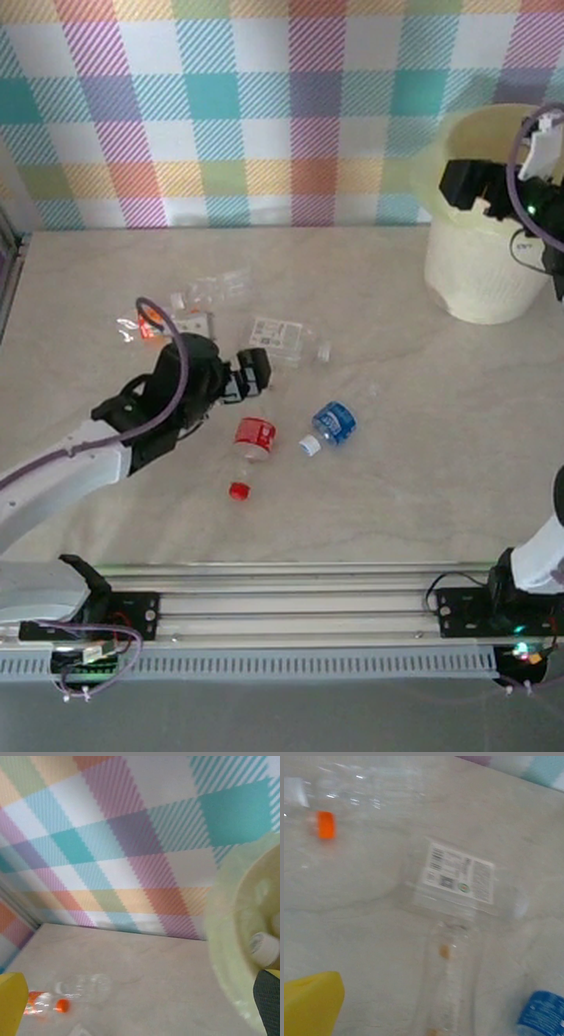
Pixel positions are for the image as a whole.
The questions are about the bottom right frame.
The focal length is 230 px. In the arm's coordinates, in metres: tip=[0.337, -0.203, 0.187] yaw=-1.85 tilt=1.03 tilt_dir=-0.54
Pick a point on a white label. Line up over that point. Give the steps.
White label: at (459, 872)
Going straight down, the gripper lands at: (390, 1010)
Error right in the picture ~ 0.051 m
Error up in the picture ~ 0.142 m
Picture right, in the arm's axes = (cos(yaw), sin(yaw)) = (cos(-1.85), sin(-1.85)) = (-0.276, -0.961)
Picture up, in the arm's axes = (-sin(yaw), cos(yaw)) = (0.961, -0.276)
Move = error right * picture right + error up * picture up = 0.051 * (-0.276, -0.961) + 0.142 * (0.961, -0.276) = (0.122, -0.088) m
New position = tip + move = (0.337, -0.203) + (0.122, -0.088) = (0.459, -0.291) m
Length of the move = sqrt(0.122**2 + (-0.088)**2) = 0.150 m
Lined up before moving (within 0.02 m)? 0.150 >= 0.02, so no
